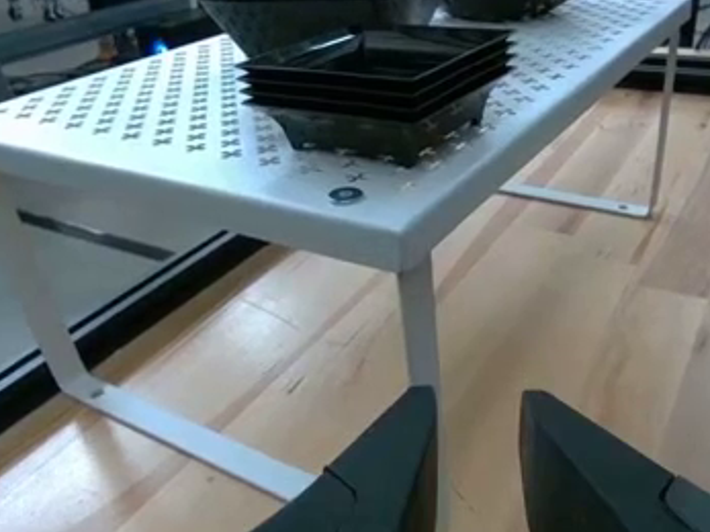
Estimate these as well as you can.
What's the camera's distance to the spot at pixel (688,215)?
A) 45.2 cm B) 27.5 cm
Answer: A
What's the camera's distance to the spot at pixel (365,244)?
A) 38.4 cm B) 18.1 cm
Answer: B
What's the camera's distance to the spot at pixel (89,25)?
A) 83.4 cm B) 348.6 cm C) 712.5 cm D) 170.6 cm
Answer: B
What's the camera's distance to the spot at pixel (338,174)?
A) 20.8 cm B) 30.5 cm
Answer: A
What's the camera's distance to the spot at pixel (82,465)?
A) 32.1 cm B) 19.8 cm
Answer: A
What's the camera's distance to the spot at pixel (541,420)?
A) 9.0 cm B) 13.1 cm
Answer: A
